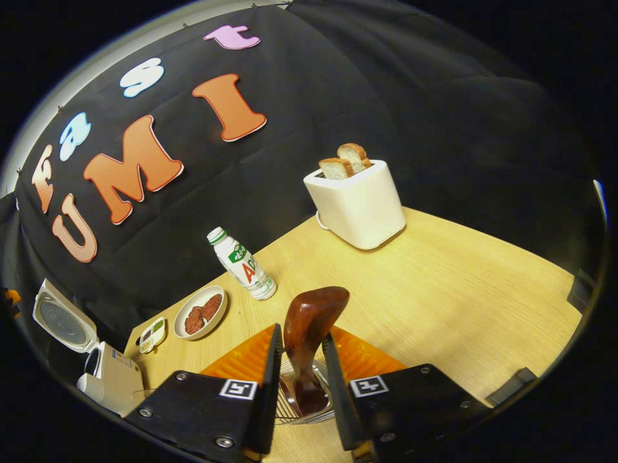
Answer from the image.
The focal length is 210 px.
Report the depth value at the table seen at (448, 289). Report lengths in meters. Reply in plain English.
The photo places the table seen at (448, 289) at a depth of 0.224 meters.
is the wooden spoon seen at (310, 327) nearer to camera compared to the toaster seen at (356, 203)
Yep
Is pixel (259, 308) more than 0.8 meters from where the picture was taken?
Nope
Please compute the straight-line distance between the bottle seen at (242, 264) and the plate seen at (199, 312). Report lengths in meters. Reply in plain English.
As the crow flies, the bottle seen at (242, 264) to the plate seen at (199, 312) is 0.264 meters.
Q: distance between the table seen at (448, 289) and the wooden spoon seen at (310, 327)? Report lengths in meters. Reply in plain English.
The distance of the table seen at (448, 289) from the wooden spoon seen at (310, 327) is about 0.231 meters.
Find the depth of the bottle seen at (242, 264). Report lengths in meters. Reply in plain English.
Looking through the camera, the bottle seen at (242, 264) is about 0.369 meters away.
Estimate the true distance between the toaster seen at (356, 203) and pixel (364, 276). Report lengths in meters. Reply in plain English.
Straight-line distance, the toaster seen at (356, 203) to pixel (364, 276): 0.140 meters.
